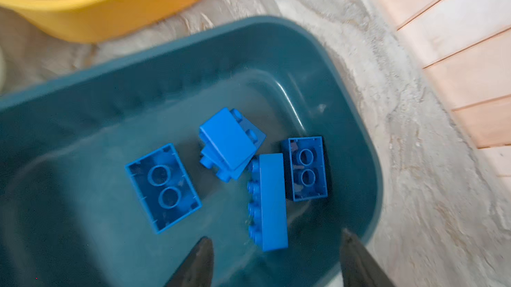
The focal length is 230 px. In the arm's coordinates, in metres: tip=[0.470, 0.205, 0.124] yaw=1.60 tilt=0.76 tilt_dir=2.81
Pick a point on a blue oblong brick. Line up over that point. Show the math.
Blue oblong brick: pixel (269, 200)
Spot straight below the gripper: (230, 213)
Offset right in the image ≈ 0.022 m
Offset up in the image ≈ 0.011 m
Image right, in the arm's axes = (cos(yaw), sin(yaw)) = (cos(1.60), sin(1.60)) = (-0.029, 1.000)
Image up, in the arm's axes = (-sin(yaw), cos(yaw)) = (-1.000, -0.029)
Move = offset right · image right + offset up · image up = 0.022 · (-0.029, 1.000) + 0.011 · (-1.000, -0.029) = (-0.012, 0.022) m
New position = tip + move = (0.470, 0.205) + (-0.012, 0.022) = (0.458, 0.227) m
Length of the move = √((-0.012)² + 0.022²) = 0.025 m
Lined up before the move (within 0.02 m)? 0.025 ≥ 0.02, so no
